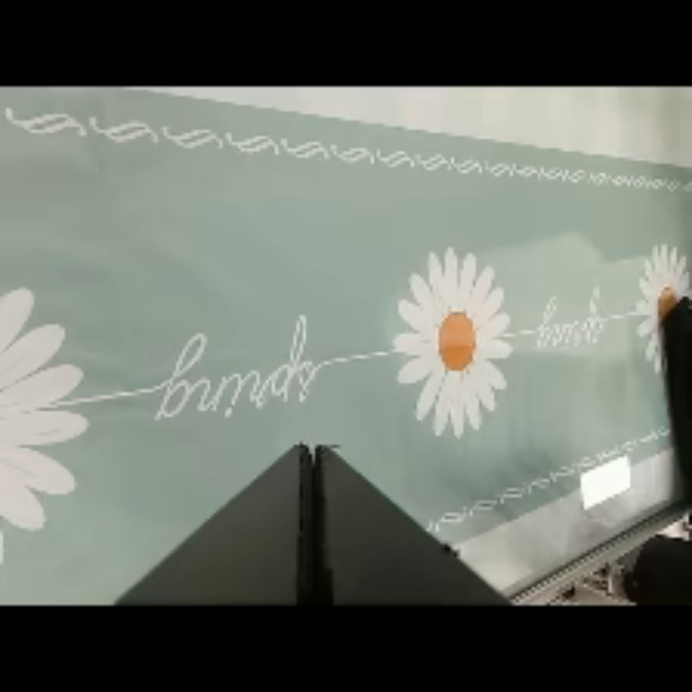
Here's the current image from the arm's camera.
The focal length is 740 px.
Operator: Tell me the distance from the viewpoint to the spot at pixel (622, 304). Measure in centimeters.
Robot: About 61.4 centimeters.
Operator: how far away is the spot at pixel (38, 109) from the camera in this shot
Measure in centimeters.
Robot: About 29.3 centimeters.
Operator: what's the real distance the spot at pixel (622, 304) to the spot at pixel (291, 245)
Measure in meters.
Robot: About 0.353 meters.
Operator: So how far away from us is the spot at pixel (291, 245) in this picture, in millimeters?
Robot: About 380 millimeters.
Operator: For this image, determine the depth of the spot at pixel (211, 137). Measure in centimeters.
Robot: About 34.7 centimeters.
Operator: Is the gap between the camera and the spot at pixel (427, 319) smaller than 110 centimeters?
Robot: Yes.
